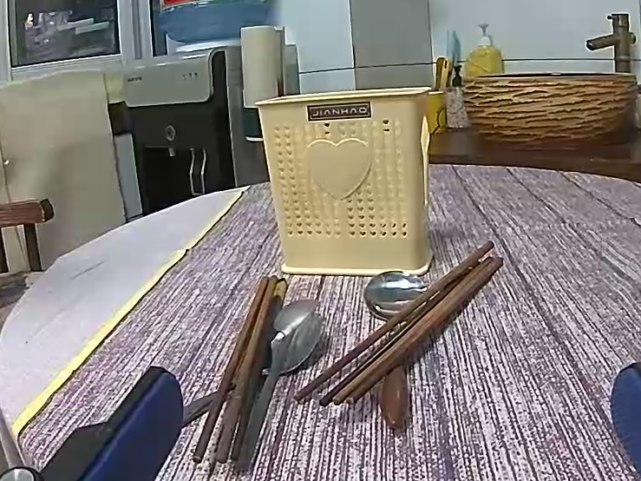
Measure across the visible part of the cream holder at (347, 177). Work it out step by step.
True size ~ 13.6 cm
Opposite edges: (270, 186), (428, 180)
Apparent size = sqrt((428 - 270)**2 + (186 - 180)**2) = 158 px
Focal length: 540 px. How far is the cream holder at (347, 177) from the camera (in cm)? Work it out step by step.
Depth = focal length * true size / apparent size = 540 * 13.6 / 158 = 46.5 cm
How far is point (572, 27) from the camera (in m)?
1.27
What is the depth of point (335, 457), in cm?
23.7
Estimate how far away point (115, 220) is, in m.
1.17
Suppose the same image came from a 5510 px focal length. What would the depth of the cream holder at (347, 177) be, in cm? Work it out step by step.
Depth = focal length * true size / apparent size = 5510 * 13.6 / 158 = 474.3 cm
